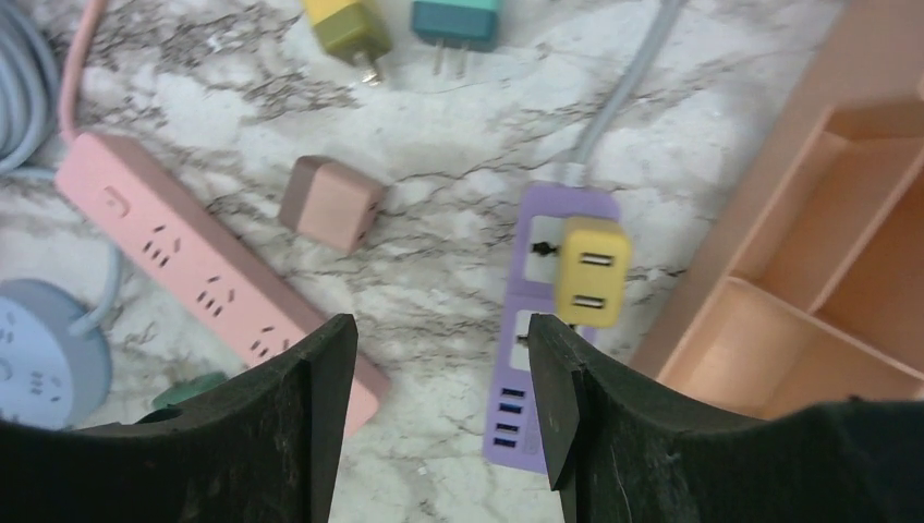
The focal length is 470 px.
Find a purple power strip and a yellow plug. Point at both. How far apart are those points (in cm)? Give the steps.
Purple power strip: pixel (552, 201), depth ≈ 22.9 cm
Yellow plug: pixel (595, 253), depth ≈ 18.7 cm
Difference in the image plane ≈ 2.8 cm
Depth difference = 22.9 - 18.7 = 4.2 cm
Total distance = √(difference in the image plane² + depth difference²) = √(2.8² + 4.2²) = 5.0 cm
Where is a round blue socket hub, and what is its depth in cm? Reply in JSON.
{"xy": [56, 364], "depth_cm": 30.1}
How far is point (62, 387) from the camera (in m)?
0.304
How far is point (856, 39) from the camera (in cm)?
19.7
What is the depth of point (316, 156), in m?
0.263
